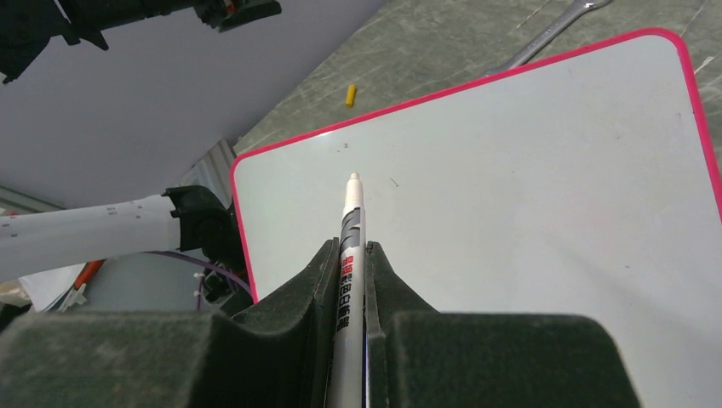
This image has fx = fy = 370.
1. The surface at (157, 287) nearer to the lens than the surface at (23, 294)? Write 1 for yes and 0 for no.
1
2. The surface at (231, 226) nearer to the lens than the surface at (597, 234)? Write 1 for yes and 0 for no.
0
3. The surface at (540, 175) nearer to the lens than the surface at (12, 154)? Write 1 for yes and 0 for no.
1
